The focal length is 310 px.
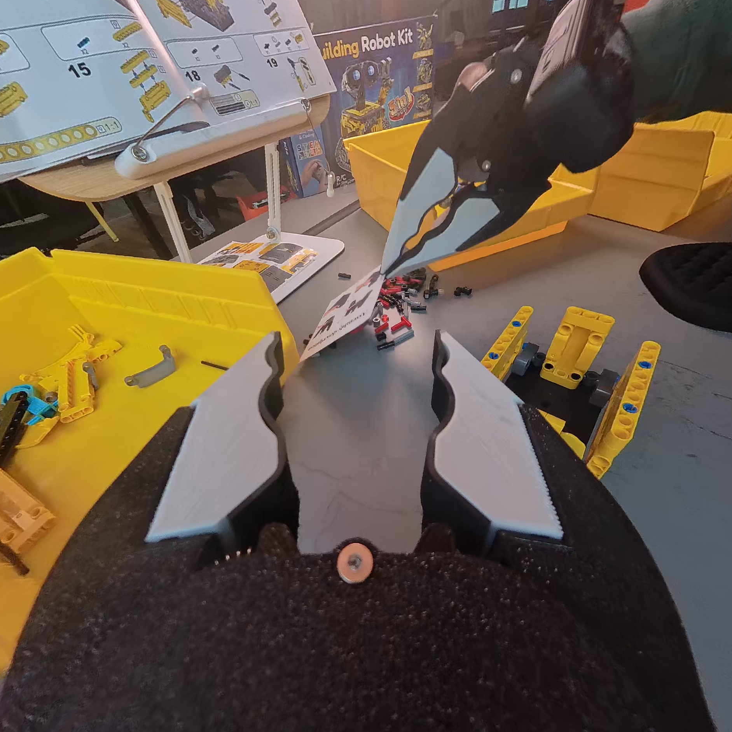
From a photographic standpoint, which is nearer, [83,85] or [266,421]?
[266,421]

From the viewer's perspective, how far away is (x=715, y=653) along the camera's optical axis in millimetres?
136

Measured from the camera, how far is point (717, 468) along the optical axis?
188mm

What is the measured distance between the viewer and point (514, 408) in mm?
91

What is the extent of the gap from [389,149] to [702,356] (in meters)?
0.497

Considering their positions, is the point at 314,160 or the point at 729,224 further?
the point at 314,160

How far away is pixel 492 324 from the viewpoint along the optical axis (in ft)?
0.988

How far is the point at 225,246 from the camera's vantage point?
1.679ft

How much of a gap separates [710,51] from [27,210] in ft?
8.314

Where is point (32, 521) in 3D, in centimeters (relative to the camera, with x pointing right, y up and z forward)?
(-21.9, -10.3, 20.6)

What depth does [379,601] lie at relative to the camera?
48 mm

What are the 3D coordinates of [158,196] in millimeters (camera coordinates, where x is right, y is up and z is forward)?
(-203, 166, 305)

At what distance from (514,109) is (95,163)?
11.66 inches

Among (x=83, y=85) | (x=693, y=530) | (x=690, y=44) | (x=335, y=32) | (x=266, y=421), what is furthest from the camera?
(x=335, y=32)

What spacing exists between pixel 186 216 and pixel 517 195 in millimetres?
2152

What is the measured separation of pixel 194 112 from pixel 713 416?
1.489ft

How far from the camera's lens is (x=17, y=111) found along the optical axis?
0.662ft

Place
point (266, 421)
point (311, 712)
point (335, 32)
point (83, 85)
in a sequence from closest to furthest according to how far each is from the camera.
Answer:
point (311, 712) < point (266, 421) < point (83, 85) < point (335, 32)

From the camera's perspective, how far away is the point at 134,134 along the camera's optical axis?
0.238m

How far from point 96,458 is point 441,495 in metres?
0.287

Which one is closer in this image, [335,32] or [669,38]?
[669,38]

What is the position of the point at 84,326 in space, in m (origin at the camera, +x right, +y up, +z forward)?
(-0.316, 0.044, 0.350)

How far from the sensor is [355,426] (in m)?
0.240
